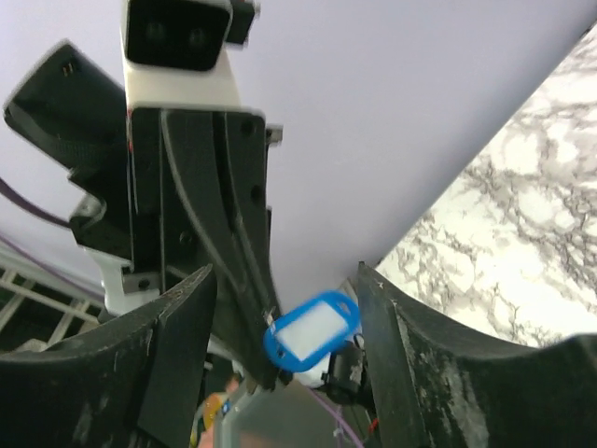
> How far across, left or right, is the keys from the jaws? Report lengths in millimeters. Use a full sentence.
Relative to the jaws, the side-to-side position of the keys is 10 mm right.
